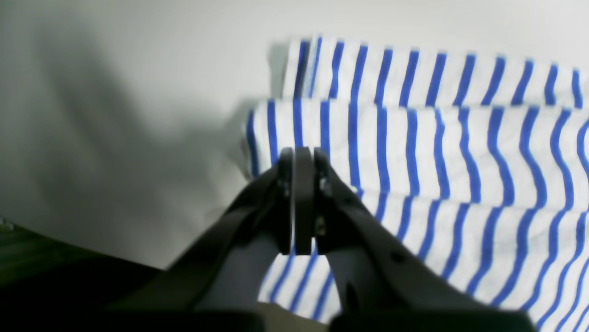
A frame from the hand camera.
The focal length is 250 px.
The depth of the spot at (343, 129) is 7 inches.
From the camera's viewpoint, the farther of the spot at (382, 261) and the spot at (50, 59) is the spot at (50, 59).
The distance from the camera to the spot at (312, 275) is 8 inches.
Of the spot at (189, 196) and the spot at (63, 42), the one nearer the lens is the spot at (189, 196).
